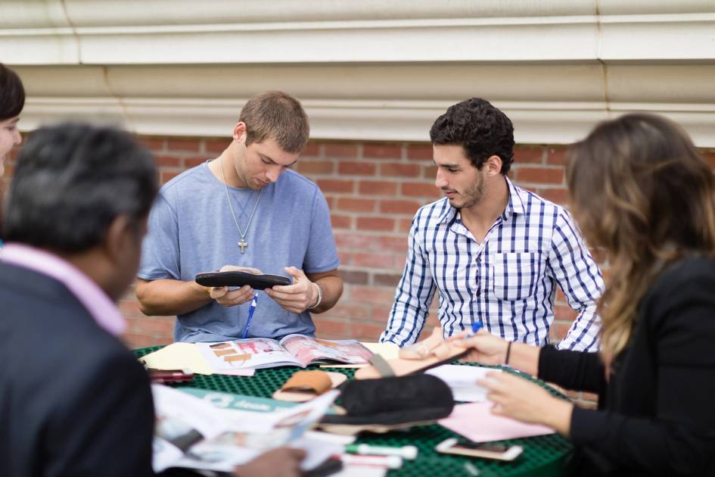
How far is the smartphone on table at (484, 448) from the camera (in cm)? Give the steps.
Opposite edges: (437, 444), (521, 454)
Physical span ≈ 17.8 cm
Apparent span = √((521 − 437)² + (454 − 444)²) = 85 px
Focal length ≈ 740 px
Distance = focal length × physical span / apparent span = 740 × 17.8 / 85 = 155.0 cm
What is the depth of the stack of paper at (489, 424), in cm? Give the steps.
Opposite edges: (437, 422), (555, 433)
Physical span ≈ 27.4 cm
Apparent span = √((555 − 437)² + (433 − 422)²) = 119 px
Distance = focal length × physical span / apparent span = 740 × 27.4 / 119 = 170.4 cm
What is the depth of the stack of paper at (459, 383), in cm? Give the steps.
Opposite edges: (426, 372), (485, 375)
Physical span ≈ 15.3 cm
Apparent span = √((485 − 426)² + (375 − 372)²) = 59 px
Distance = focal length × physical span / apparent span = 740 × 15.3 / 59 = 191.9 cm
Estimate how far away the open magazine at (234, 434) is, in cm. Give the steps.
Opposite edges: (153, 448), (340, 448)
Physical span ≈ 37.7 cm
Apparent span = 340 − 153 = 187 px
Distance = focal length × physical span / apparent span = 740 × 37.7 / 187 = 149.2 cm
